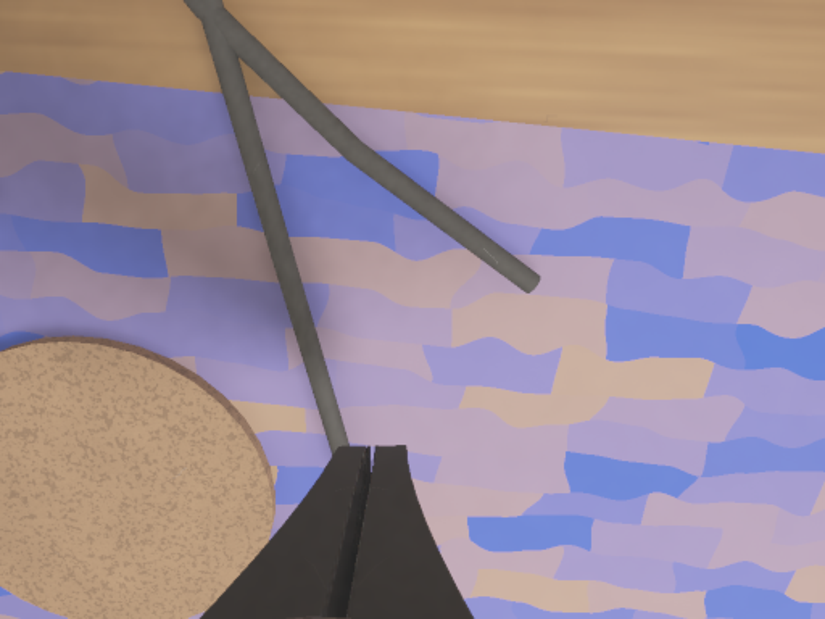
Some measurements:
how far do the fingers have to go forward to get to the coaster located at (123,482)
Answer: 2.8 centimeters
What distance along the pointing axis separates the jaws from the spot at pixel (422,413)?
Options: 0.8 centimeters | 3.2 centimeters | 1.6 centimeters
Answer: 3.2 centimeters
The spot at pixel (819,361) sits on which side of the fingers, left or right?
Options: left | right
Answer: right
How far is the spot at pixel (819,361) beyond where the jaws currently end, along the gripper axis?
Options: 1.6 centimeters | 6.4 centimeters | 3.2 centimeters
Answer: 3.2 centimeters
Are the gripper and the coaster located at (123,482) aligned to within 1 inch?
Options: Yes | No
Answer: No
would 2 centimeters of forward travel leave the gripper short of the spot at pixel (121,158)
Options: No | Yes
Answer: Yes
